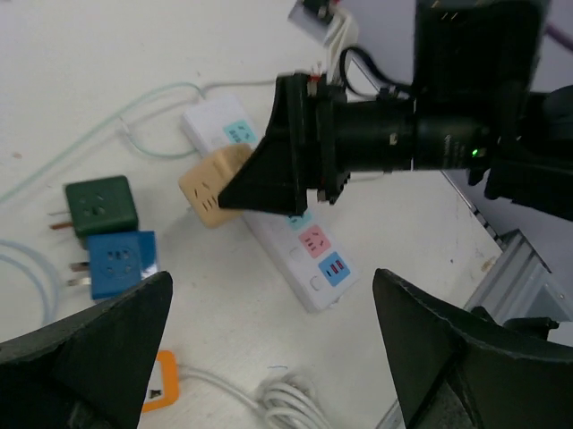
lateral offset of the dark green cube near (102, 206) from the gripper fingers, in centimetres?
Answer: Left 17.1 cm.
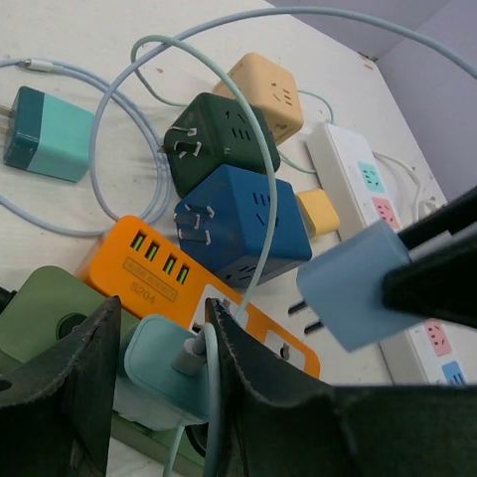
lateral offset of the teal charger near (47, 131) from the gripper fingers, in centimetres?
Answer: Left 6.6 cm.
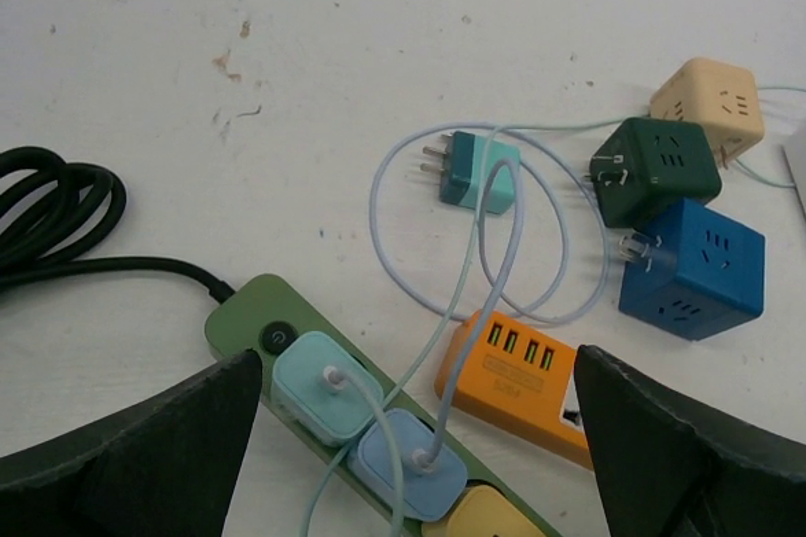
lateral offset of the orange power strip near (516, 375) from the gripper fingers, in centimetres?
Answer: Right 4.4 cm.
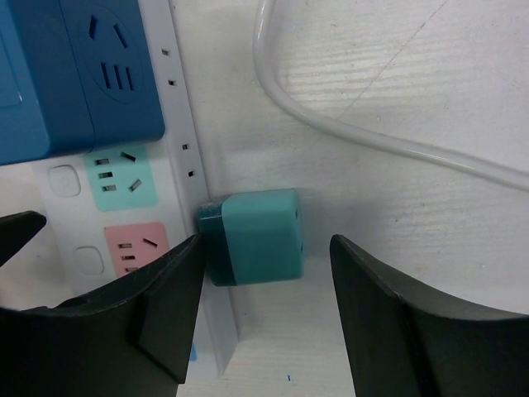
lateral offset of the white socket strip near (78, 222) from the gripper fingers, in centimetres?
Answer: Left 9.1 cm.
